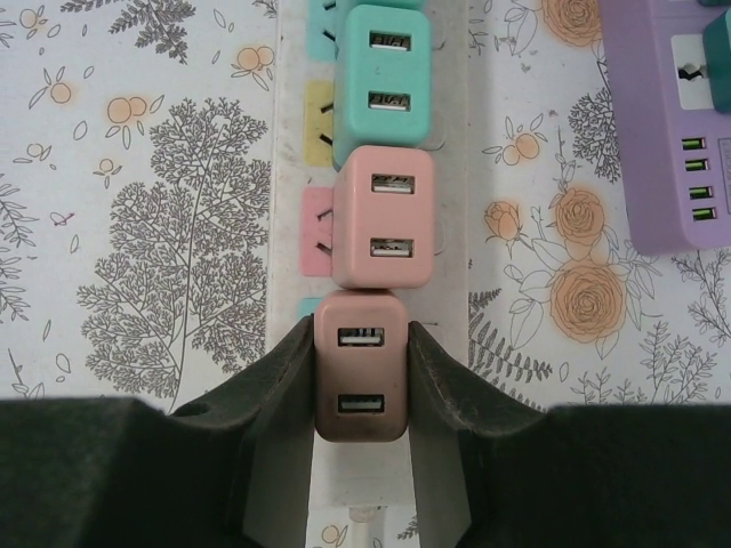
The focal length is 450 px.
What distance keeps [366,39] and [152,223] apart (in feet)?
0.395

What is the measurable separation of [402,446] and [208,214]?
12.5 cm

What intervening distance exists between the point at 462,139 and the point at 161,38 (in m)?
0.139

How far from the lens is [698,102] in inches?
7.71

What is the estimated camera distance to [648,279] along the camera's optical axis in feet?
0.728

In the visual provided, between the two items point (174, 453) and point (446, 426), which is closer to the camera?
point (174, 453)

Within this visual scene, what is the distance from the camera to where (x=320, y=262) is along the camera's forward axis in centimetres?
16.9

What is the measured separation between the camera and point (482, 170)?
8.38 inches

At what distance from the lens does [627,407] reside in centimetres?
3.5

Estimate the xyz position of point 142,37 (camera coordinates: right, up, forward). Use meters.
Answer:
(-0.099, 0.103, 0.194)

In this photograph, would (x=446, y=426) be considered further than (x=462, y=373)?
No

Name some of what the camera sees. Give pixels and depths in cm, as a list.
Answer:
- long white plastic power strip (451, 171): 18.0 cm
- brown end plug (361, 388): 12.2 cm

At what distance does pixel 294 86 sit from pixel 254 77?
0.040m

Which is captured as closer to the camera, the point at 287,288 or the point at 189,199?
the point at 287,288

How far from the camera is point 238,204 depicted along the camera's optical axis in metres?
0.196

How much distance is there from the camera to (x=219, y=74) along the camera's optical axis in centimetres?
19.8

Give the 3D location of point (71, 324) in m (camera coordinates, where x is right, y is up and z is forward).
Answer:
(-0.123, -0.022, 0.184)

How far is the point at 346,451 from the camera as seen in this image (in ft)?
0.539
